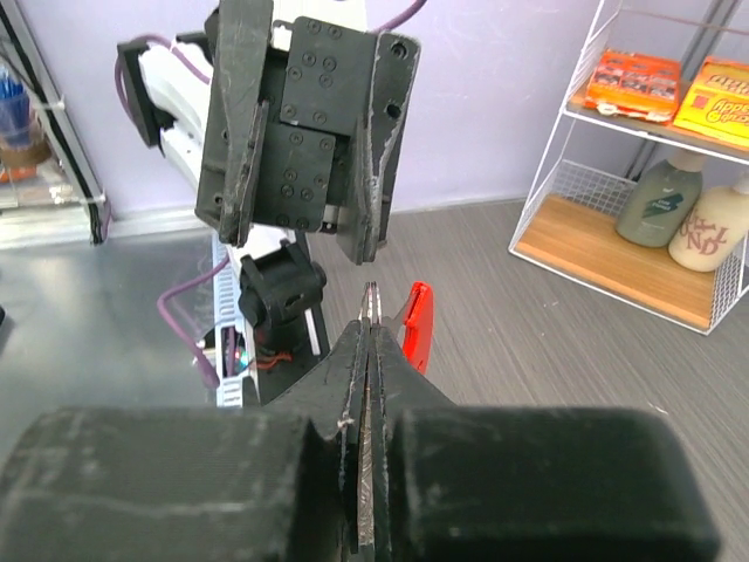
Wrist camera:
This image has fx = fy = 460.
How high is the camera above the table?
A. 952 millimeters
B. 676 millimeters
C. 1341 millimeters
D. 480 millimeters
D. 480 millimeters

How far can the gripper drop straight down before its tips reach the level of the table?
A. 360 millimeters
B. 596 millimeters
A. 360 millimeters

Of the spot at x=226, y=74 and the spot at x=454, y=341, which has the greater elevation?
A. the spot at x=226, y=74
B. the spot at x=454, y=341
A. the spot at x=226, y=74

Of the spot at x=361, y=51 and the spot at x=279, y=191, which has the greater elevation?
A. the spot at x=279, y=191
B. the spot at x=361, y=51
B. the spot at x=361, y=51

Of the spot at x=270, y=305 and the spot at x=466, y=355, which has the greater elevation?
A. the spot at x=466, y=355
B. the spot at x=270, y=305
B. the spot at x=270, y=305

